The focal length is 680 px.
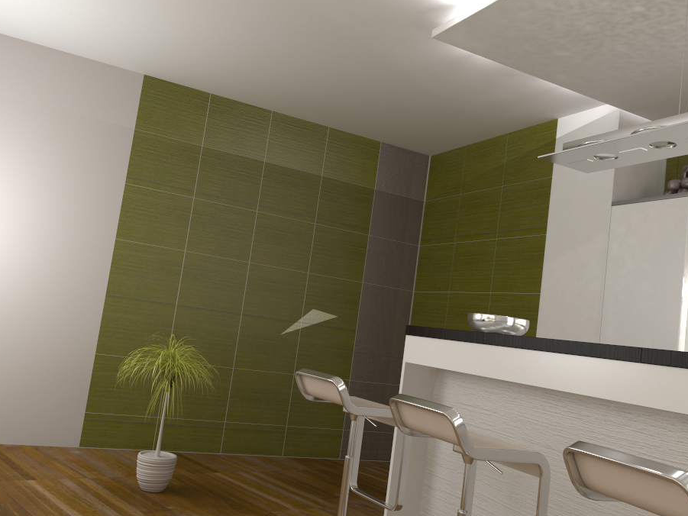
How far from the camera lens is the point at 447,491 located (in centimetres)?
344

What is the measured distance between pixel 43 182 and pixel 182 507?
8.12 feet

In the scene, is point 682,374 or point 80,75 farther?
point 80,75

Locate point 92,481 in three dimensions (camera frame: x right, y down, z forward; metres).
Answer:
(-1.46, 1.30, 3.91)

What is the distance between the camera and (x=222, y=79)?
194 inches

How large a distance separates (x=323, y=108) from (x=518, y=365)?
3042mm

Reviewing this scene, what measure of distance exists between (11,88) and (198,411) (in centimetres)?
268

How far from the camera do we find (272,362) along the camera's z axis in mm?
5433

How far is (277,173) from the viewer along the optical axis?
5509mm

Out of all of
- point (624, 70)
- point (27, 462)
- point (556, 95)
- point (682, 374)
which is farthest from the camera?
point (556, 95)

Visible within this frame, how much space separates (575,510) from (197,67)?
367 cm

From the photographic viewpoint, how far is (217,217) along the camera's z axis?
5.26 m

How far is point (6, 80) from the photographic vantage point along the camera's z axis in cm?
460

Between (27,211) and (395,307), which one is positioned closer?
(27,211)

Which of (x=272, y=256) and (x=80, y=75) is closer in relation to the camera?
(x=80, y=75)

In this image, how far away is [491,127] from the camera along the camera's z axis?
5.20m

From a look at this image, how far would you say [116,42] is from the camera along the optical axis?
4484mm

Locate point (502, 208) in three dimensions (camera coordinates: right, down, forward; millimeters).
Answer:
(1213, -377, 5199)

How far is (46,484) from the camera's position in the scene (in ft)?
12.2

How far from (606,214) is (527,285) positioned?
2.59 feet

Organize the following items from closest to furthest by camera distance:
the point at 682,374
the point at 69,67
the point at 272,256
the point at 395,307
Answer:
the point at 682,374, the point at 69,67, the point at 272,256, the point at 395,307

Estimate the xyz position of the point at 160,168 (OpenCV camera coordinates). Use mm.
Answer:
(-1380, -676, 5069)

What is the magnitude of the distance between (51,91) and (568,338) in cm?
392
